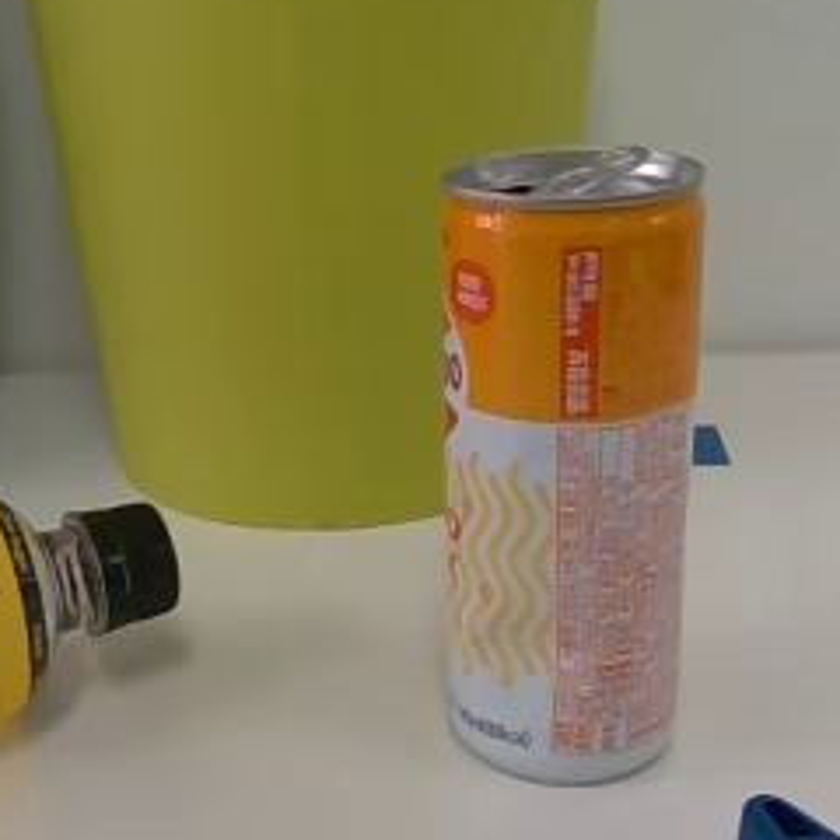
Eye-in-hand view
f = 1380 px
What distance is the light green bin at [257, 26] from the camera at? Round it.
Answer:
Maybe 15 in.
Hey, how wide's the can at [572, 316]? Round it.
Answer:
I'd put it at 2 in.
Looking at this picture, how long is the can at [572, 316]? Round it.
Answer:
I'd put the can at [572, 316] at 6 in.
